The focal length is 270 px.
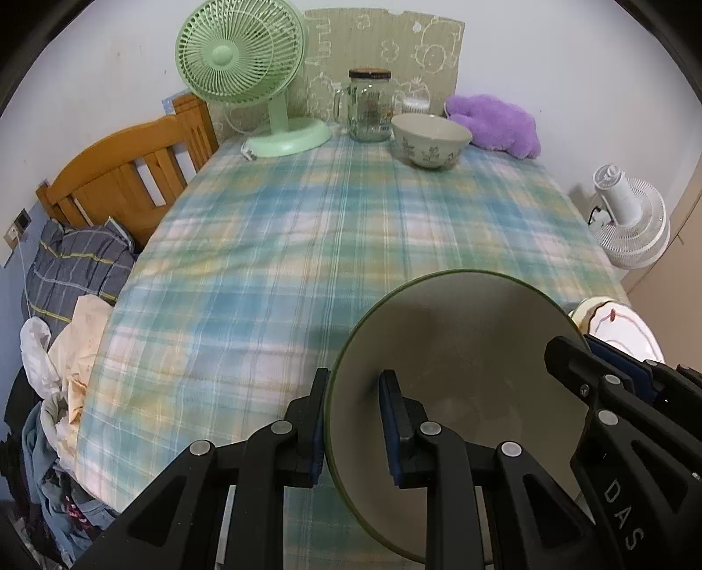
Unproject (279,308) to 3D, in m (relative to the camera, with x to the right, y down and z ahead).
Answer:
(-0.067, 0.002, 0.239)

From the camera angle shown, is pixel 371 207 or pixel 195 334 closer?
pixel 195 334

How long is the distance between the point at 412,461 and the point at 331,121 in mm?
628

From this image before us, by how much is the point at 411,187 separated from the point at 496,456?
0.35 metres

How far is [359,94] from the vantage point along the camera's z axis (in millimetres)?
347

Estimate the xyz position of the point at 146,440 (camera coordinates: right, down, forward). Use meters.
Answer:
(-0.184, 0.120, 0.164)

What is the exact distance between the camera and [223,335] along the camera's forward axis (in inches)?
8.78

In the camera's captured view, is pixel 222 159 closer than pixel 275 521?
No

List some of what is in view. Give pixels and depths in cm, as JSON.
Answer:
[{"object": "large green-rimmed bowl", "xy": [461, 376], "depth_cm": 14.1}, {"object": "small floral bowl", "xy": [430, 140], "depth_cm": 30.0}]

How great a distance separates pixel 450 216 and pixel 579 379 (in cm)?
27.0

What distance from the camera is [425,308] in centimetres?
12.3

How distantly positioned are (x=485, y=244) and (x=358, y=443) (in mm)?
273

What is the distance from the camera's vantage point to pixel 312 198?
328 millimetres

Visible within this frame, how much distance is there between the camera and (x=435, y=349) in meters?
0.14

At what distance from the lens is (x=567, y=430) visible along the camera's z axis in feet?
0.29

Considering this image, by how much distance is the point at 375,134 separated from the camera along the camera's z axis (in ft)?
1.34

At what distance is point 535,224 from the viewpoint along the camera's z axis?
31.2 cm

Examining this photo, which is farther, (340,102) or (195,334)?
(340,102)
